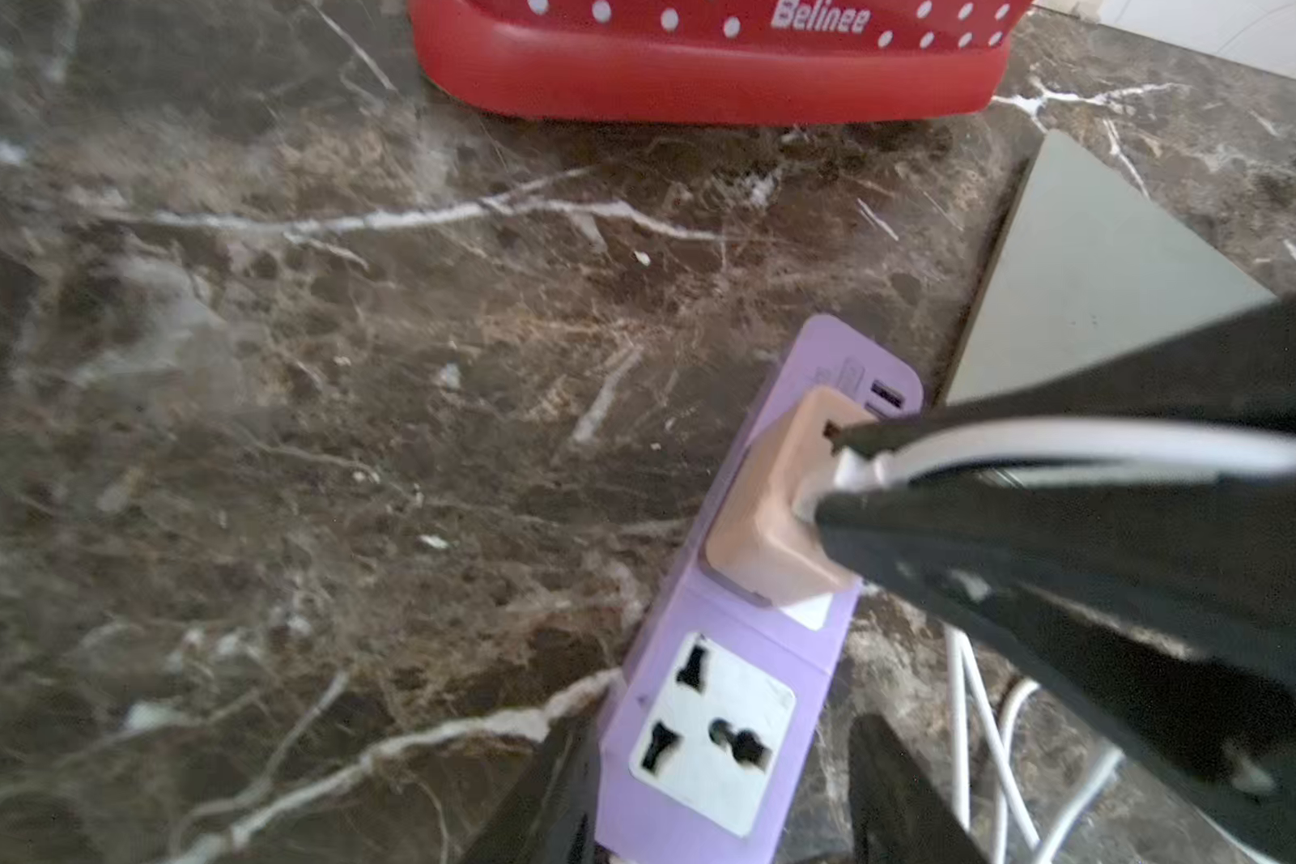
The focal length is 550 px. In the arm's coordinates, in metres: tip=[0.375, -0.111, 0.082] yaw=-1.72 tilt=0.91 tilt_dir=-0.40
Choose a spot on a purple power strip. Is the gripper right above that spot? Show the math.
Purple power strip: at (711, 861)
Spot straight below the gripper: (666, 729)
Offset right in the image ~ 0.012 m
Offset up in the image ~ -0.026 m
Image right, in the arm's axes = (cos(yaw), sin(yaw)) = (cos(-1.72), sin(-1.72)) = (-0.149, -0.989)
Image up, in the arm's axes = (-sin(yaw), cos(yaw)) = (0.989, -0.149)
Move = offset right * image right + offset up * image up = 0.012 * (-0.149, -0.989) + (-0.026) * (0.989, -0.149) = (-0.028, -0.008) m
New position = tip + move = (0.375, -0.111) + (-0.028, -0.008) = (0.347, -0.119) m
Distance to move = sqrt((-0.028)**2 + (-0.008)**2) = 0.029 m
Lined up (within 0.02 m)? 0.029 >= 0.02, so no
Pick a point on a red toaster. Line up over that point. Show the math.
Red toaster: at (701, 38)
Spot straight below the gripper: (666, 729)
Offset right in the image ~ 0.002 m
Offset up in the image ~ 0.214 m
Image right, in the arm's axes = (cos(yaw), sin(yaw)) = (cos(-1.72), sin(-1.72)) = (-0.149, -0.989)
Image up, in the arm's axes = (-sin(yaw), cos(yaw)) = (0.989, -0.149)
Move = offset right * image right + offset up * image up = 0.002 * (-0.149, -0.989) + 0.214 * (0.989, -0.149) = (0.211, -0.034) m
New position = tip + move = (0.375, -0.111) + (0.211, -0.034) = (0.586, -0.145) m
Distance to move = sqrt(0.211**2 + (-0.034)**2) = 0.214 m
Lined up already (within 0.02 m)? 0.214 >= 0.02, so no
